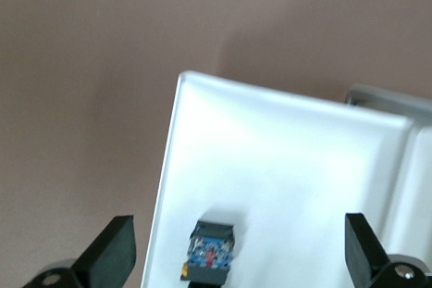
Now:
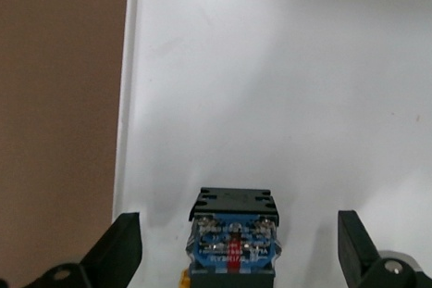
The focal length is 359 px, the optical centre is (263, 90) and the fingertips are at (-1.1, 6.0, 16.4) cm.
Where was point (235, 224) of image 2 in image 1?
[212, 243]
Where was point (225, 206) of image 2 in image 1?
[208, 232]
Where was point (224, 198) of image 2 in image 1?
[208, 228]
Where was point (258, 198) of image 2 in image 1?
[226, 230]
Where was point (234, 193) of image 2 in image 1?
[214, 225]
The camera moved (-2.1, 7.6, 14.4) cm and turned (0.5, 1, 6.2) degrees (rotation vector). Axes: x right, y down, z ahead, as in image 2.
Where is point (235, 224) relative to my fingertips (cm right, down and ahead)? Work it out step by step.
In image 1: (212, 243)
Lens distortion: small
Corrected for the turn = (212, 243) rotated by (-0.5, -1, -6.2) degrees = (223, 252)
Disparity in y = 252 - 224 = 28 px
Pixels from centre = 252 - 90 = 162 px
Depth = (focal length * move down - pixels from centre * move ahead) / disparity = (359 * 7.6 - 162 * 14.4) / 28 = (2728.4 - 2332.8) / 28 = 395.6 / 28 = 14.1 cm
Right of the camera = (x - centre x) * depth / focal length = (235 - 263) * 14.1 / 359 = -1.1 cm
Down from the camera = (y - centre y) * depth / focal length = (224 - 90) * 14.1 / 359 = 5.3 cm
Offset = (right, down, depth) - fingertips = (-1.1, 5.3, 14.1) - (-1.1, 6.0, 16.4) = (0.0, -0.7, -2.3) cm
Is that point where the fingertips would close? yes
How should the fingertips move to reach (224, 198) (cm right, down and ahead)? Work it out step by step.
In image 1: (208, 228)
Lens distortion: small
Corrected for the turn = (208, 228) rotated by (-0.5, -1, -6.2) degrees = (217, 237)
Disparity in y = 237 - 198 = 39 px
Pixels from centre = 237 - 90 = 147 px
Depth = (focal length * move down - pixels from centre * move ahead) / disparity = (359 * 7.6 - 147 * 14.4) / 39 = (2728.4 - 2116.8) / 39 = 611.6 / 39 = 15.7 cm
Right of the camera = (x - centre x) * depth / focal length = (224 - 263) * 15.7 / 359 = -1.7 cm
Down from the camera = (y - centre y) * depth / focal length = (198 - 90) * 15.7 / 359 = 4.7 cm
Offset = (right, down, depth) - fingertips = (-1.7, 4.7, 15.7) - (-1.1, 6.0, 16.4) = (-0.6, -1.3, -0.7) cm
Is that point where the fingertips would close? maybe
